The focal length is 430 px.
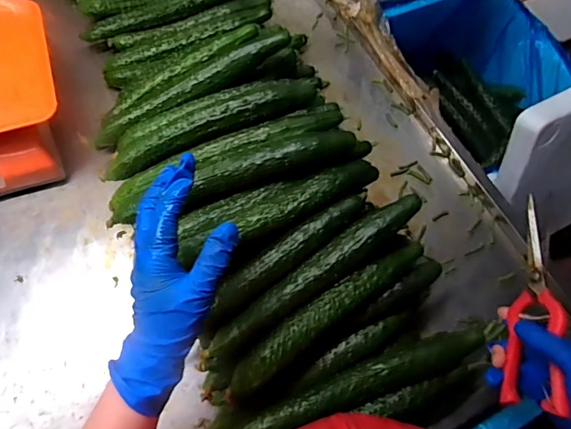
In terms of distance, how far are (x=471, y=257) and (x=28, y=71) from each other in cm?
63.5

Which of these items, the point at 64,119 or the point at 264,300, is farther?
the point at 64,119

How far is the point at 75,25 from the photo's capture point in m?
0.71

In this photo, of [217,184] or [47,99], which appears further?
[47,99]

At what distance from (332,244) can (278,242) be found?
0.185ft

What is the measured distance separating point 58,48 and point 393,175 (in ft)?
1.90

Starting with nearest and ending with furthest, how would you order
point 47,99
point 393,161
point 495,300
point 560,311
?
point 560,311 < point 47,99 < point 495,300 < point 393,161

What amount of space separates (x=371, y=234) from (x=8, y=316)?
466 mm

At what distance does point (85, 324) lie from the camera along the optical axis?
0.54 meters

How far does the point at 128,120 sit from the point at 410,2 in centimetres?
76.4

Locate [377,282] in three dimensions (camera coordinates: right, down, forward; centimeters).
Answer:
(9.5, 7.1, 45.8)

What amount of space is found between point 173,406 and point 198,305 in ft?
0.86

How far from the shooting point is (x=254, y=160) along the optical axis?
1.453 feet

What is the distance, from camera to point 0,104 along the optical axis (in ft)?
1.67

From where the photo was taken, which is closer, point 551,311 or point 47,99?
point 551,311

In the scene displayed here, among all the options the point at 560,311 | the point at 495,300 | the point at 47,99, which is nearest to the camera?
the point at 560,311

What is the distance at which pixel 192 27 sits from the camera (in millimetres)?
671

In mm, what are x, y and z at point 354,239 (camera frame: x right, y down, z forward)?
(69, 26, 446)

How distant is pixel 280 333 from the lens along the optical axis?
1.417 feet

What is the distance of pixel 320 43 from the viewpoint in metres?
0.74

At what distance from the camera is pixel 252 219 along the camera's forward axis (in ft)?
1.43

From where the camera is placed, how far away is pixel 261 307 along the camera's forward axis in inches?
17.61

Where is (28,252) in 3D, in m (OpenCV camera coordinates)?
(-0.352, 0.052, 0.565)
